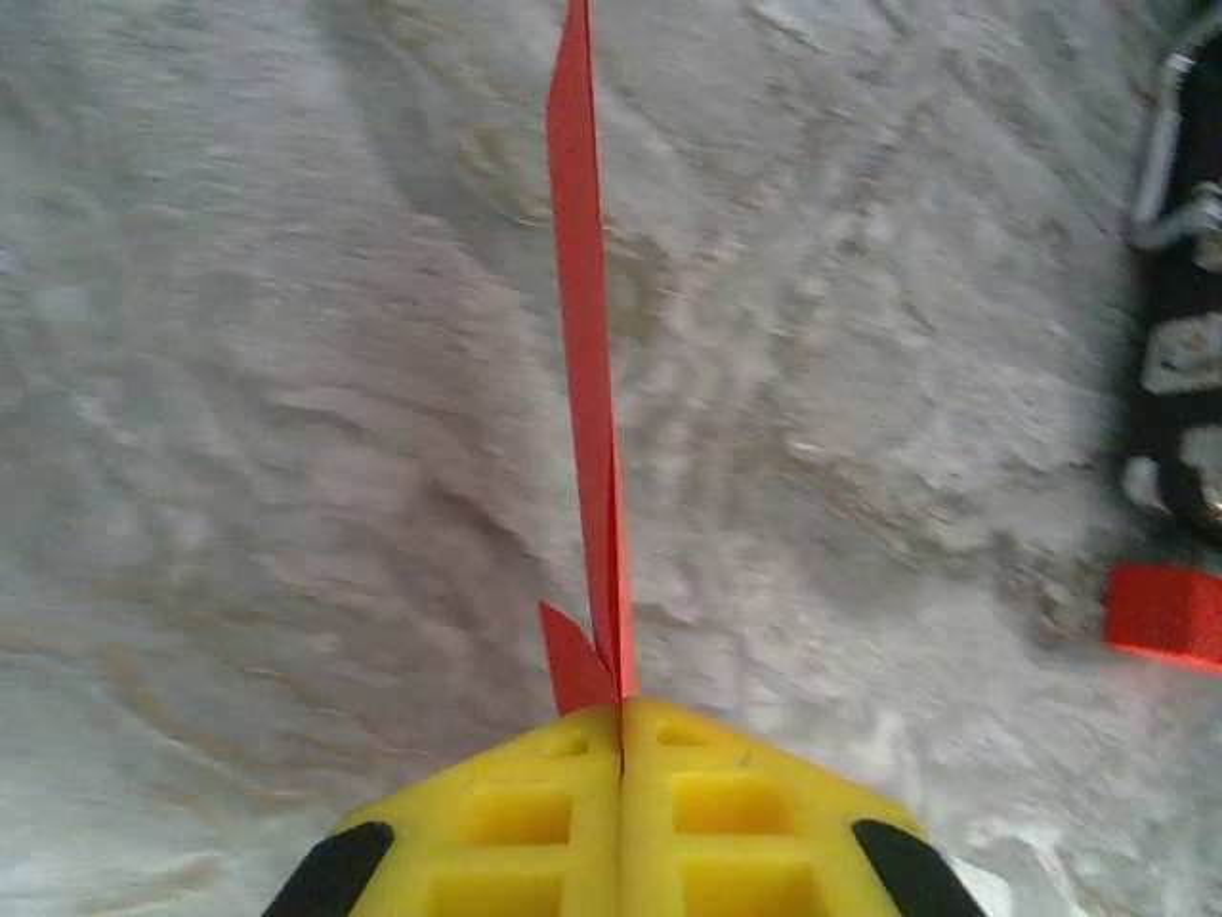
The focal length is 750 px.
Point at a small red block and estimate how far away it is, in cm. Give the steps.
Position in the image: (1165, 610)
Opposite edges: (1163, 566), (1163, 660)
Size in pixels = 660 - 566 = 94 px
True size ~ 3.2 cm
Distance from the camera = focal length * true size / size in pixels = 750 * 3.2 / 94 = 25.5 cm
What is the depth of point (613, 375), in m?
0.20
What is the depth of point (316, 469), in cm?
16.8
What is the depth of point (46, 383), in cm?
14.8
